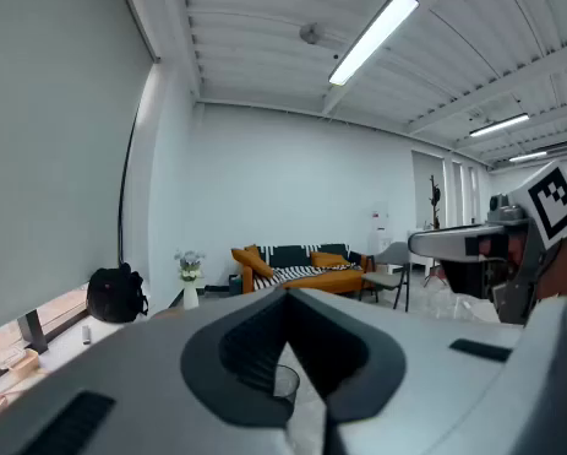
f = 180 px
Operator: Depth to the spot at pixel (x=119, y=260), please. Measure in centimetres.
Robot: approximately 125.8cm
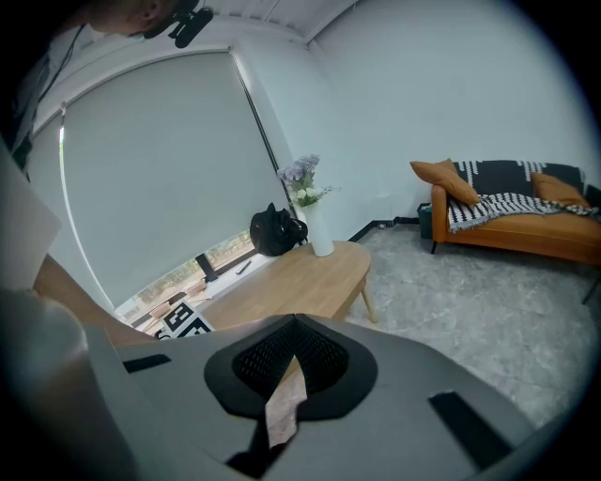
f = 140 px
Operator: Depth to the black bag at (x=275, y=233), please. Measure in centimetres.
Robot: approximately 95.8cm
